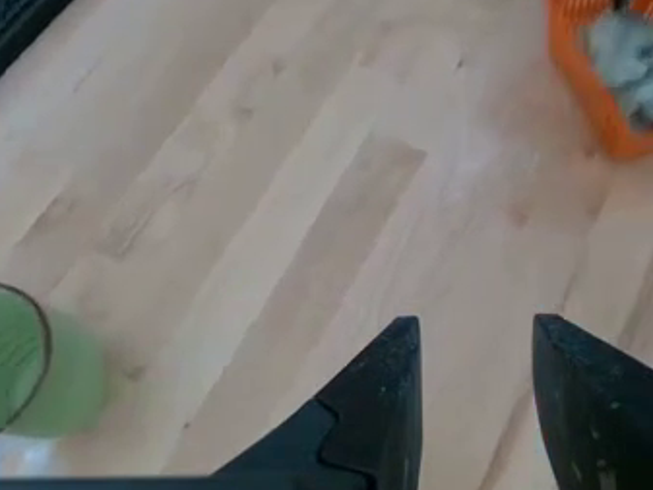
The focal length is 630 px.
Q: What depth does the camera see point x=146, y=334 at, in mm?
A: 465
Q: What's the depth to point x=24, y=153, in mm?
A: 531
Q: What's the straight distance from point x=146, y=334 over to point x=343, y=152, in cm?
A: 20
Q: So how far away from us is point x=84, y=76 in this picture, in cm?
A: 55
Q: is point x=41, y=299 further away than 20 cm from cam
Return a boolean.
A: true
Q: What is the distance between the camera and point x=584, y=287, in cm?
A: 44
